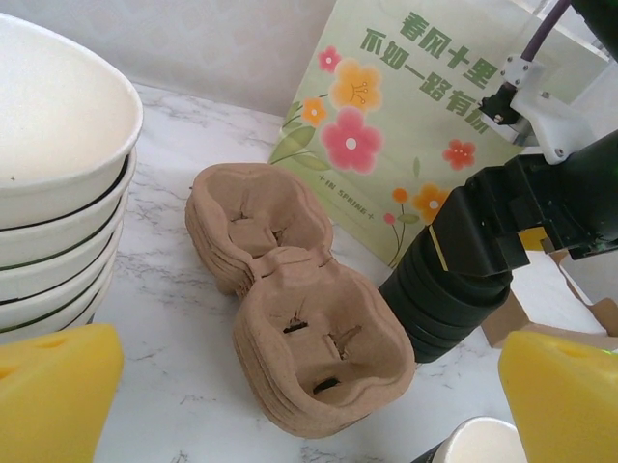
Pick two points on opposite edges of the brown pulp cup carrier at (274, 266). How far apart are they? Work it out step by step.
Physical span: about 21.0 cm
Edge pixels: (218, 165), (360, 419)
Span in pixels = sqrt((360 - 218)^2 + (419 - 165)^2) = 291 px
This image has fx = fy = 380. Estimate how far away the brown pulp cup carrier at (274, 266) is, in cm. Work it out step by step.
Distance from the camera = focal length * physical span / span in pixels = 380 * 21.0 / 291 = 27.4 cm
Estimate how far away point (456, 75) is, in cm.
31.3
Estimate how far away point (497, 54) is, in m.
0.29
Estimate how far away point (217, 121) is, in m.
0.49
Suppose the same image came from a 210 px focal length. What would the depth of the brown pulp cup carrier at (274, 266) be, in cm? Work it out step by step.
Distance from the camera = focal length * physical span / span in pixels = 210 * 21.0 / 291 = 15.2 cm
